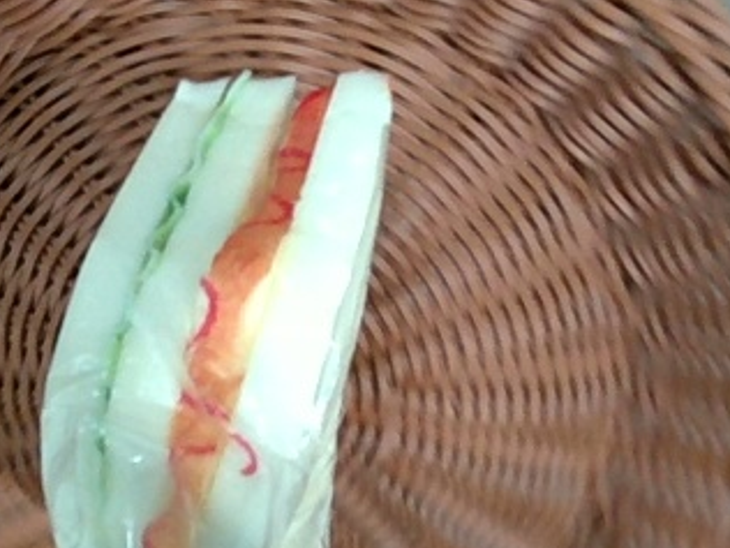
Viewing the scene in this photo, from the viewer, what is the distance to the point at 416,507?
0.882ft

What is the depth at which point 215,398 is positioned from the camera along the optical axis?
5.26 inches

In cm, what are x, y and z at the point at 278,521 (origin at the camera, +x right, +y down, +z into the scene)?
(-1.3, 3.7, 13.2)

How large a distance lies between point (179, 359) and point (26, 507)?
15.8 centimetres

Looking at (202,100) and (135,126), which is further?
(135,126)

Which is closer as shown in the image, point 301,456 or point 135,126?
point 301,456

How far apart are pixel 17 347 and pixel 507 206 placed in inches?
5.68

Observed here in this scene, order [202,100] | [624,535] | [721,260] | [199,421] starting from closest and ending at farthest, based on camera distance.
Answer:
1. [199,421]
2. [202,100]
3. [721,260]
4. [624,535]

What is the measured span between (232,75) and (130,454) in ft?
0.454

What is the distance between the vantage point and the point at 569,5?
0.700 ft

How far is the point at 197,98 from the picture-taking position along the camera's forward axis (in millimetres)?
186

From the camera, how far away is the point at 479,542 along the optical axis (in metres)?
0.272

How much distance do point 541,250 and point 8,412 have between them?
16.1 cm

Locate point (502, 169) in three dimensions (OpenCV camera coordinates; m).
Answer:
(0.037, -0.028, 0.250)

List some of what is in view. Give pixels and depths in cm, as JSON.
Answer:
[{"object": "sandwich", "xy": [229, 364], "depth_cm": 13.7}, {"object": "basket", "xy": [611, 315], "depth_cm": 26.0}]

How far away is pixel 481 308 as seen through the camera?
0.256 meters

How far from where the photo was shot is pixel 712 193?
0.225m

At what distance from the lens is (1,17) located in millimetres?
219
